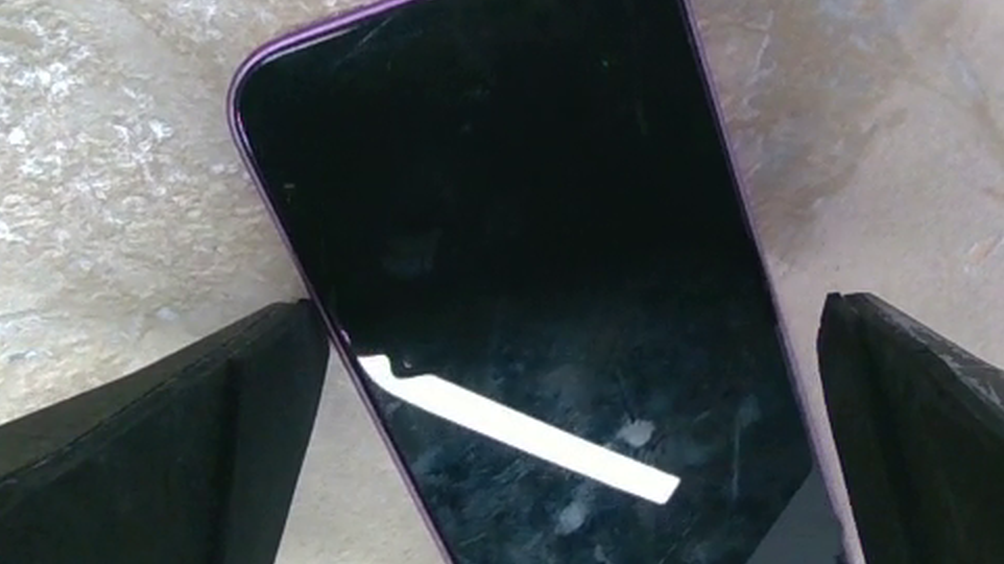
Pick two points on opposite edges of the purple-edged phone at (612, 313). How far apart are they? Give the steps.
Physical size ≈ 6.9 cm
Edge pixels: (360, 390), (763, 267)
Size in pixels = √((763 - 360)² + (390 - 267)²) = 421 px
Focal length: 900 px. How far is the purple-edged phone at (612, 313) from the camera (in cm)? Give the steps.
Distance from the camera = focal length × physical size / size in pixels = 900 × 6.9 / 421 = 14.8 cm
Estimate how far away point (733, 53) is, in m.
0.148
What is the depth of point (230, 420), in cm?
11.0
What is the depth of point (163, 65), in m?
0.133
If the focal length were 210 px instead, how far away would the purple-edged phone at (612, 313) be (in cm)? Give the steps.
Distance from the camera = focal length × physical size / size in pixels = 210 × 6.9 / 421 = 3.4 cm
